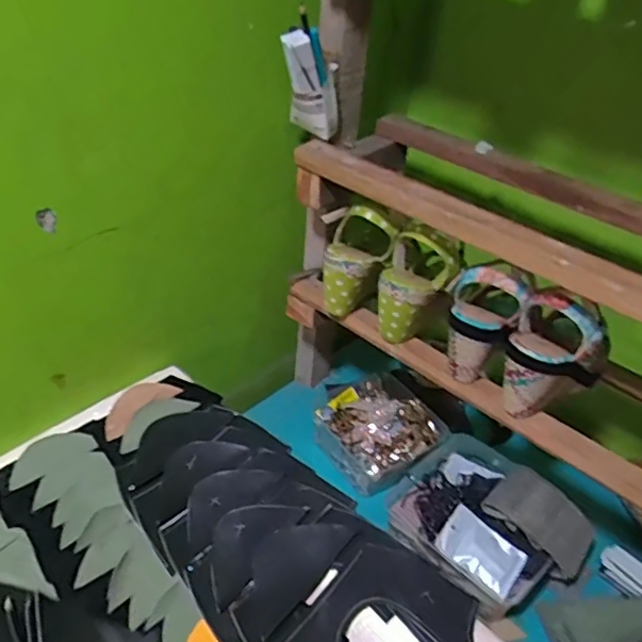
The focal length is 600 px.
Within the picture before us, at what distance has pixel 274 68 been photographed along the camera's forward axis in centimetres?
72.2

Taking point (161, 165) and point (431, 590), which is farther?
point (161, 165)

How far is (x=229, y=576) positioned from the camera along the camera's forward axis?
0.593m

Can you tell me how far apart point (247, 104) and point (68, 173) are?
0.251m

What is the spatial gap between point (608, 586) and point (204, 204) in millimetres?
716

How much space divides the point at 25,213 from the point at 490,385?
526mm

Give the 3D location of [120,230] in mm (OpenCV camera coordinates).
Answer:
(-227, -103, 678)

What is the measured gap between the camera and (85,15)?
0.539 metres

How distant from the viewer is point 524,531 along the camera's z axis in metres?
0.741

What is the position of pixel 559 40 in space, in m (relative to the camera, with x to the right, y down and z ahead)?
(0.335, -0.394, 0.840)

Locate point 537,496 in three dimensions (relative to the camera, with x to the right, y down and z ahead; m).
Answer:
(0.276, 0.225, 0.765)

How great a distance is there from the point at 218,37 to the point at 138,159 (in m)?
0.160

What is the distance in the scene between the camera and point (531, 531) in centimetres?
74.1

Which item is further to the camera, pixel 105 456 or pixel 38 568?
pixel 105 456

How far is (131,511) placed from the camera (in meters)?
0.643

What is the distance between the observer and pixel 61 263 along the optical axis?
0.631 metres

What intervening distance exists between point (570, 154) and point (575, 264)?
0.443 m

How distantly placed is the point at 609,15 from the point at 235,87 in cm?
49.5

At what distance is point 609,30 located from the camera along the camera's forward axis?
0.801 m

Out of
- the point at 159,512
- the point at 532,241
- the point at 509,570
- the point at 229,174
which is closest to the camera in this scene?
the point at 532,241

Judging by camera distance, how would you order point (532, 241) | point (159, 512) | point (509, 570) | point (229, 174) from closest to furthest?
point (532, 241) < point (159, 512) < point (509, 570) < point (229, 174)

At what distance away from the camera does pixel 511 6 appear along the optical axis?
870 millimetres

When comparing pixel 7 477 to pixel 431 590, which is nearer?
pixel 431 590
